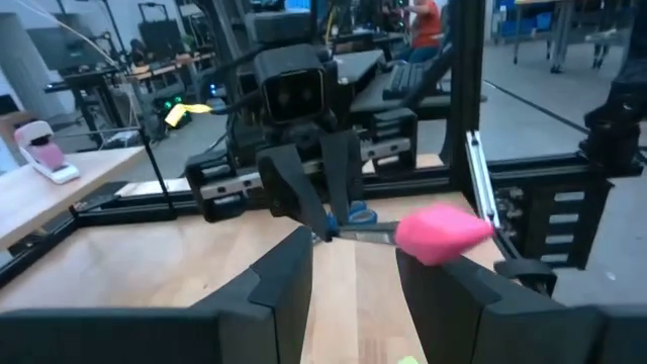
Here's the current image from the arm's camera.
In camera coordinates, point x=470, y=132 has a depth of 51.5cm.
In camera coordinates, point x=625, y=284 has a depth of 140.7cm.
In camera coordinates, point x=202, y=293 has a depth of 42.2cm.
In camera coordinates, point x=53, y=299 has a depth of 45.0cm.
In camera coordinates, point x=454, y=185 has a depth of 56.2cm.
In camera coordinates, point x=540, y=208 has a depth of 55.6cm.
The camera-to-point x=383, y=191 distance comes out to 57.6cm.
